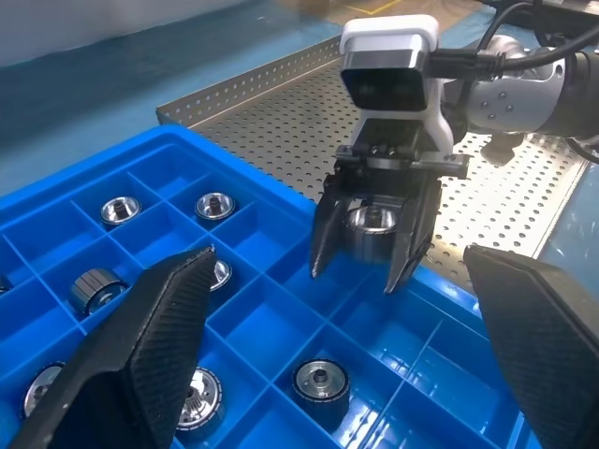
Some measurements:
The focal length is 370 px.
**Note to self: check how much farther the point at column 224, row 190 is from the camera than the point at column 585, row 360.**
~26.3cm

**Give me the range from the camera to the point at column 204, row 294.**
~9.4cm

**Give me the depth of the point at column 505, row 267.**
~8.3cm

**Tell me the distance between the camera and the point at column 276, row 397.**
~20.5cm

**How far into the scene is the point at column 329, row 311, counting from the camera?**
~26.1cm

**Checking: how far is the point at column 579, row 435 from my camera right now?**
~6.3cm

